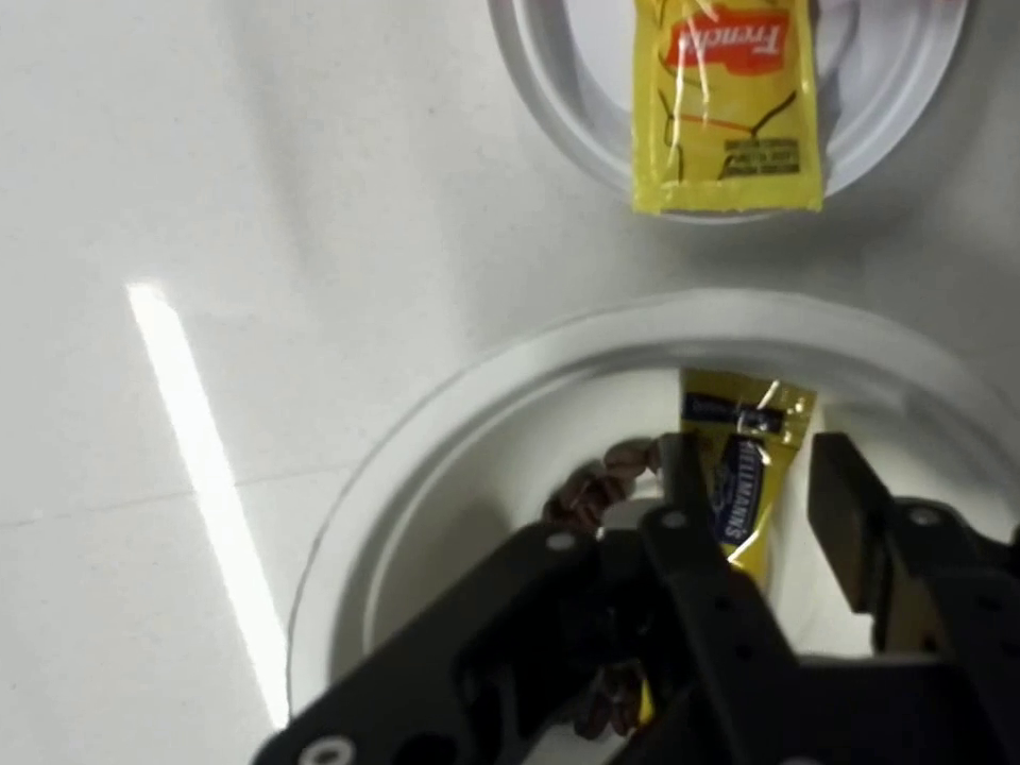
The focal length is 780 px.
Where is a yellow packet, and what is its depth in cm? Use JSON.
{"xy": [724, 72], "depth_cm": 14.4}
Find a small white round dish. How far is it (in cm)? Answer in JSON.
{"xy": [884, 38], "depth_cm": 14.9}
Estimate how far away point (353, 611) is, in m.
0.137
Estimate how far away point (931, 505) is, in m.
0.131
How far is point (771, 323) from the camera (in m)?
0.134
